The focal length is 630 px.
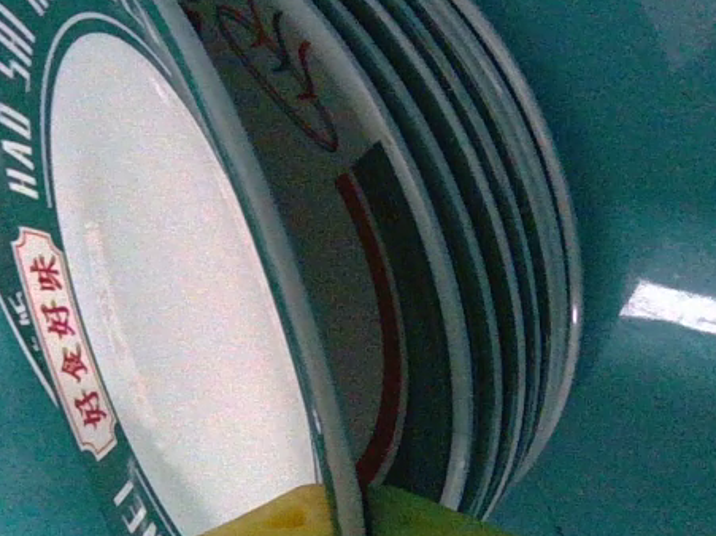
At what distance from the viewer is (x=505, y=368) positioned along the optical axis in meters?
0.11

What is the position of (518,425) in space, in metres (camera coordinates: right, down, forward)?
(0.031, 0.030, 0.119)

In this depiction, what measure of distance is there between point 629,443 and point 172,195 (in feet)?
0.43

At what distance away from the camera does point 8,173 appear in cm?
20.0

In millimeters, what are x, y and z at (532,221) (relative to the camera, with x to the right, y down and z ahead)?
(32, -8, 114)

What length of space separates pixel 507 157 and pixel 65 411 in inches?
7.58

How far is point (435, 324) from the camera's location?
100 millimetres

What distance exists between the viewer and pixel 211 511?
0.602 feet

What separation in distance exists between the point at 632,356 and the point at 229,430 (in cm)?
10.6

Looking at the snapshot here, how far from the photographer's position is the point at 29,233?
20.9cm

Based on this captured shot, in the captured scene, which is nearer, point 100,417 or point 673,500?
point 673,500

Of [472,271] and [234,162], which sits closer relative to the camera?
[234,162]

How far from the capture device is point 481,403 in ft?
0.35

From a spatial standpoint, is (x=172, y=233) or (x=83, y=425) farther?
(x=83, y=425)

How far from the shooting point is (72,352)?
22.1cm

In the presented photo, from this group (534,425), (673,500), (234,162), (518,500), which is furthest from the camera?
(518,500)

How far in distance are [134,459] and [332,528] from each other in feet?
0.52

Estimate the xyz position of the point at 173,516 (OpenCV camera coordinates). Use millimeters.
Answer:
(-59, 80, 197)

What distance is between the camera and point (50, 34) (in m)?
0.15

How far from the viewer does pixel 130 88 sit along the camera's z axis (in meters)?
0.14

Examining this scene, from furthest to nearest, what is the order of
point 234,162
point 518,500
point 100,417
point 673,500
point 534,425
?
point 100,417, point 518,500, point 673,500, point 534,425, point 234,162

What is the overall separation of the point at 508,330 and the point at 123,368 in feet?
0.47

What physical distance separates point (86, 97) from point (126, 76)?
0.076ft
